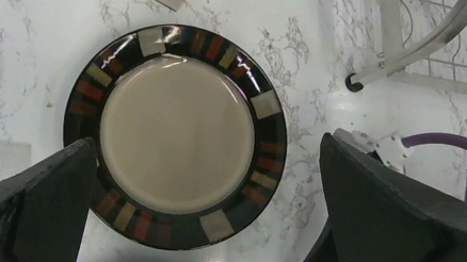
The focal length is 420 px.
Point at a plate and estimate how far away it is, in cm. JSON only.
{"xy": [179, 111], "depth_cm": 43.1}
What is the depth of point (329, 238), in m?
0.378
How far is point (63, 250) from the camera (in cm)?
11.5
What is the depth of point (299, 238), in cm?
44.3
